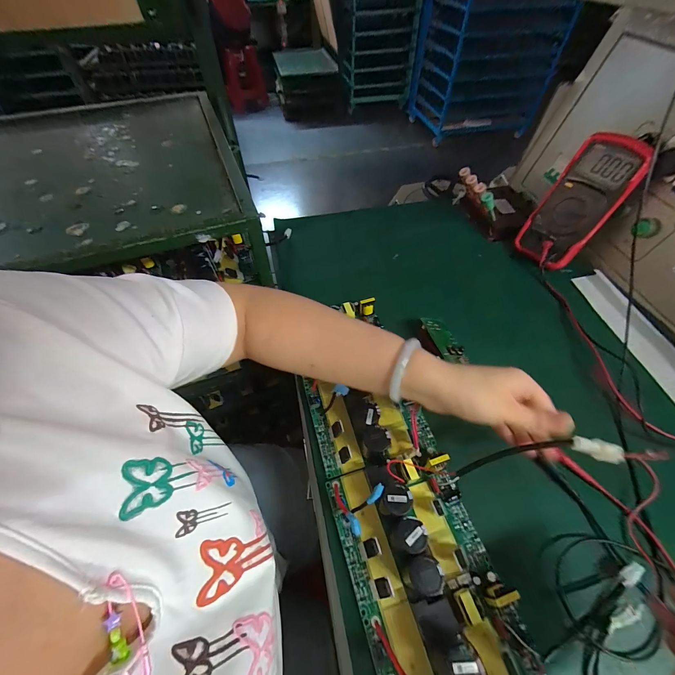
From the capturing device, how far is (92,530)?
0.174 meters

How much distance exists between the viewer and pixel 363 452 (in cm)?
36.1

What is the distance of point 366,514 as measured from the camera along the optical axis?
1.109 ft

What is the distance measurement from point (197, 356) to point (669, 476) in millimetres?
636

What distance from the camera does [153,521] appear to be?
20.5 centimetres

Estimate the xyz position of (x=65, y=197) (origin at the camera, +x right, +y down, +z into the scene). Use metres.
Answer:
(-0.399, -0.205, 0.450)

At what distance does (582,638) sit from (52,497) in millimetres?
433

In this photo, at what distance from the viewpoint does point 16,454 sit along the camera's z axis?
0.158 metres

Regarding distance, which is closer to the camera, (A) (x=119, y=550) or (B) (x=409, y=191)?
(A) (x=119, y=550)

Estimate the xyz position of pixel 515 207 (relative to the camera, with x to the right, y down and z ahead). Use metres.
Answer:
(0.365, -0.268, 0.630)

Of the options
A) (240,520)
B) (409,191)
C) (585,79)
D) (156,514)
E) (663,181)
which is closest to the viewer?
(156,514)

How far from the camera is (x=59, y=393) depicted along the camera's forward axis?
0.181m

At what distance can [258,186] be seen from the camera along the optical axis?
227.9cm

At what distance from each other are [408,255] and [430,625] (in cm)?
52.7

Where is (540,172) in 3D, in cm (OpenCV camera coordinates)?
(43.8, -35.6, 66.0)

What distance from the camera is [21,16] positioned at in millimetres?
626

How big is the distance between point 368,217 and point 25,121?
69.1 centimetres

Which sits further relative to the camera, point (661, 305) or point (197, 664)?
point (661, 305)

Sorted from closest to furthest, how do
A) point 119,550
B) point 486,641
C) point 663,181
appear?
point 119,550
point 486,641
point 663,181

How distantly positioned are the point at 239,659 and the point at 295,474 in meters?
0.327

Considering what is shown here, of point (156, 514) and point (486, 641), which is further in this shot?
point (486, 641)

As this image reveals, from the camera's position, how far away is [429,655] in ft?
0.875

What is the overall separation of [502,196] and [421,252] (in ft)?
0.759
